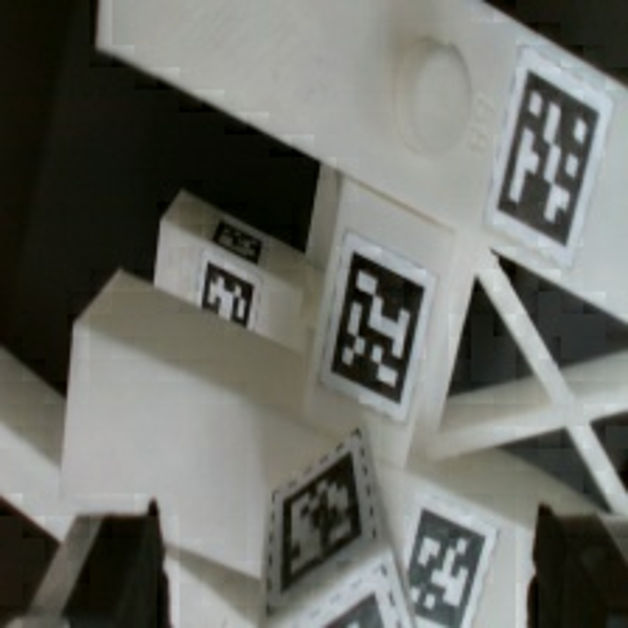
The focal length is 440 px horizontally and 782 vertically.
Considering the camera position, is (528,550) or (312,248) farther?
(312,248)

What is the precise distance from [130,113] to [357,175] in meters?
0.14

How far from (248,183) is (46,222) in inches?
3.92

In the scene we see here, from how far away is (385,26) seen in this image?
0.344ft

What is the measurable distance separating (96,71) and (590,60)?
0.23 metres

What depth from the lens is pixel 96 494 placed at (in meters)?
0.12

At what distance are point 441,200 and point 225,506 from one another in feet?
0.24

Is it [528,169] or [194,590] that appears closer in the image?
[528,169]

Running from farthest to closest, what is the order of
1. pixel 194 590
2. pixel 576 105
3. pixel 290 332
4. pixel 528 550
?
pixel 194 590 > pixel 290 332 > pixel 528 550 > pixel 576 105

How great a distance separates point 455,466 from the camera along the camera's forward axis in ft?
0.45

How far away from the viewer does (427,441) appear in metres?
0.13

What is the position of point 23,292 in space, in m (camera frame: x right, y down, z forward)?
(-0.148, -0.005, 0.222)

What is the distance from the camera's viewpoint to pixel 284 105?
10.7 centimetres

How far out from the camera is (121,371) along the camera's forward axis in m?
0.12

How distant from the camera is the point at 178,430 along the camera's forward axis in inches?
4.72

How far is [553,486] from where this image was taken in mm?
151

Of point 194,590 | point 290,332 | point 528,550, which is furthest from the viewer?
point 194,590

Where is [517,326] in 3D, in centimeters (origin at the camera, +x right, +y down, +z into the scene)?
(5.8, 0.3, 12.9)

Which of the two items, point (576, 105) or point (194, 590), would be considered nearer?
point (576, 105)

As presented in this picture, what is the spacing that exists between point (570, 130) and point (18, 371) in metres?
0.25

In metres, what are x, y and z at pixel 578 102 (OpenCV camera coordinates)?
(0.064, -0.029, 0.109)

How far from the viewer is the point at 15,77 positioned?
0.672ft
